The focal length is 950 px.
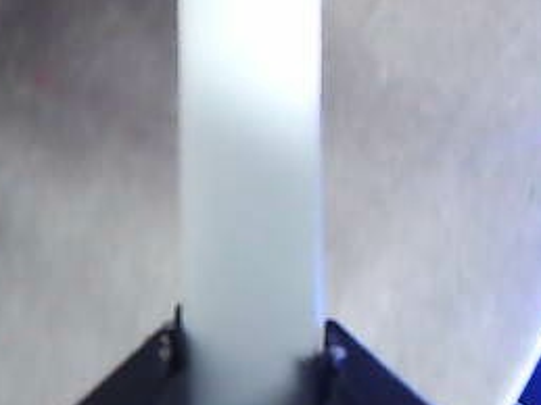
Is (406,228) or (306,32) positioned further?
(406,228)

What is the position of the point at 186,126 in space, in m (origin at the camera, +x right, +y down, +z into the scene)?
(-0.010, -0.009, 0.113)

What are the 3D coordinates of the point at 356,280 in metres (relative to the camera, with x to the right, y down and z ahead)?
(0.022, 0.020, 0.247)

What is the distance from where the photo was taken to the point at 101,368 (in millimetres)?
254

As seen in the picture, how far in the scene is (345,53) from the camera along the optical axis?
0.241 m

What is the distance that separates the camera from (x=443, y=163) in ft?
0.795

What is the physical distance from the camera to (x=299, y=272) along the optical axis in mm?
114

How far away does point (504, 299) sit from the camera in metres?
0.245

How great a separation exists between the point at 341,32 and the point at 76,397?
12.0 centimetres

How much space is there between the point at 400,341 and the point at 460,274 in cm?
2.3

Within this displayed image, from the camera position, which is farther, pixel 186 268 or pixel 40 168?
pixel 40 168

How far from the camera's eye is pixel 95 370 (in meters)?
0.254

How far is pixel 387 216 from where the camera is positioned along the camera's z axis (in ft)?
0.803

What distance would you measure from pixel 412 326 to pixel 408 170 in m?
0.041

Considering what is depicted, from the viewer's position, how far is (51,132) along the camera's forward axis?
0.249 m

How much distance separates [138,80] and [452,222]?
0.089 m

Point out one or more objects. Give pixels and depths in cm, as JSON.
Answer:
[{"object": "handle", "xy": [251, 36], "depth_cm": 11.0}]

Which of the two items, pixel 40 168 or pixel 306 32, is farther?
pixel 40 168
